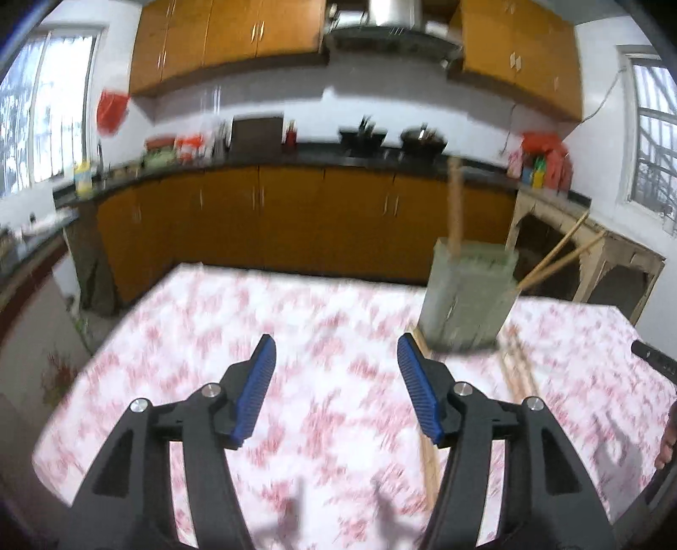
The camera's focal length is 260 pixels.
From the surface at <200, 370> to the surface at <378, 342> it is 0.248m.
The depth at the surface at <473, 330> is 0.321m.
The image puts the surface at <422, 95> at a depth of 1.503m.
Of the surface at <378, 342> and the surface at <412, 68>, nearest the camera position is the surface at <378, 342>.
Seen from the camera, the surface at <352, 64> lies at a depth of 1.432m.
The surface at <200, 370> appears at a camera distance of 0.286m.
